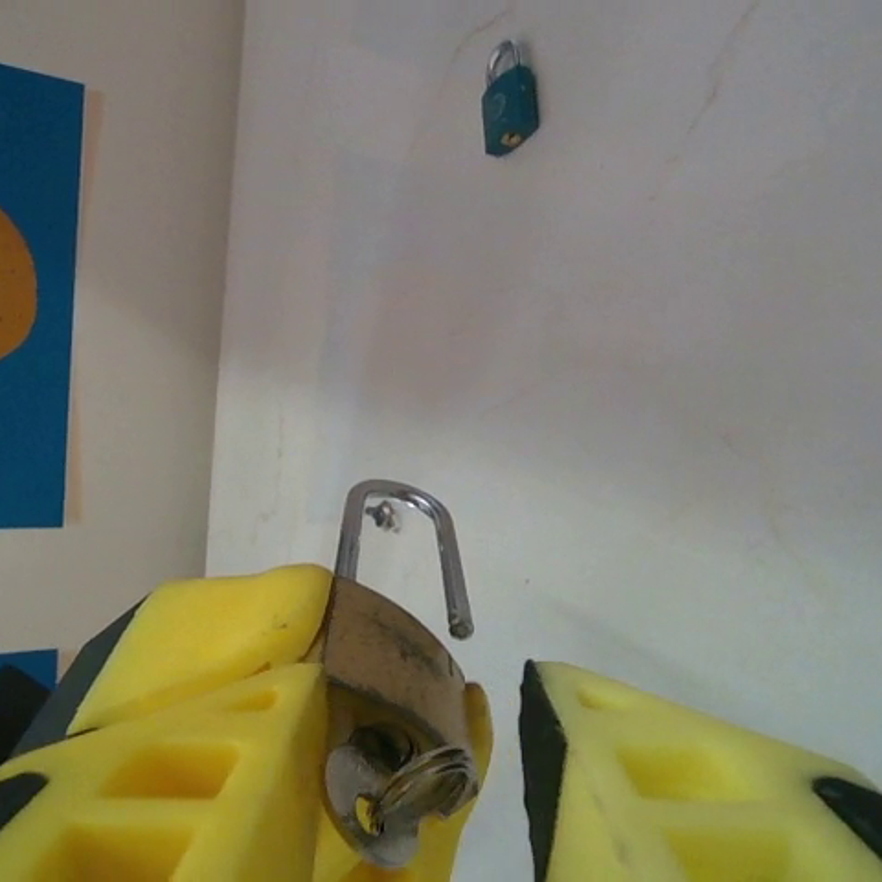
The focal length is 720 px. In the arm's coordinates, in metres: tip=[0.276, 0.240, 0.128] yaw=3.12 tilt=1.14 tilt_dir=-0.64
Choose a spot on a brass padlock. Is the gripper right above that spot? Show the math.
Brass padlock: at (403, 770)
Going straight down, the gripper lands at: (427, 699)
Offset right in the image ≈ -0.005 m
Offset up in the image ≈ -0.010 m
Image right, in the arm's axes = (cos(yaw), sin(yaw)) = (cos(3.12), sin(3.12)) = (-1.000, 0.022)
Image up, in the arm's axes = (-sin(yaw), cos(yaw)) = (-0.022, -1.000)
Move = offset right * image right + offset up * image up = -0.005 * (-1.000, 0.022) + (-0.010) * (-0.022, -1.000) = (0.005, 0.010) m
New position = tip + move = (0.276, 0.240) + (0.005, 0.010) = (0.281, 0.250) m
Distance to move = sqrt(0.005^2 + 0.010^2) = 0.011 m
Lined up (within 0.02 m)? 0.011 < 0.02, so yes
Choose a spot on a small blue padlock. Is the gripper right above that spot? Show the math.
Small blue padlock: at (508, 100)
Going straight down, the gripper lands at: (427, 699)
Offset right in the image ≈ -0.128 m, ignoring height (the point only appears right of the landing spot because of the viewpoint)
Offset up in the image ≈ 0.178 m
Image right, in the arm's axes = (cos(yaw), sin(yaw)) = (cos(3.12), sin(3.12)) = (-1.000, 0.022)
Image up, in the arm's axes = (-sin(yaw), cos(yaw)) = (-0.022, -1.000)
Move = offset right * image right + offset up * image up = -0.128 * (-1.000, 0.022) + 0.178 * (-0.022, -1.000) = (0.124, -0.181) m
New position = tip + move = (0.276, 0.240) + (0.124, -0.181) = (0.400, 0.059) m
Distance to move = sqrt(0.124^2 + (-0.181)^2) = 0.219 m
Lined up (within 0.02 m)? 0.219 >= 0.02, so no
